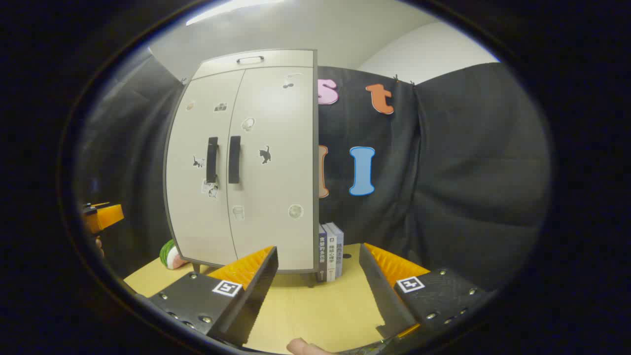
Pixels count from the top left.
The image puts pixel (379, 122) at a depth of 0.898 meters.
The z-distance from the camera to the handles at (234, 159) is 0.380 meters.
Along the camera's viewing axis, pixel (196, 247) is 0.390 meters out.
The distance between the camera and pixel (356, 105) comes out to 0.864 meters.
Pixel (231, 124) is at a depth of 0.403 meters.
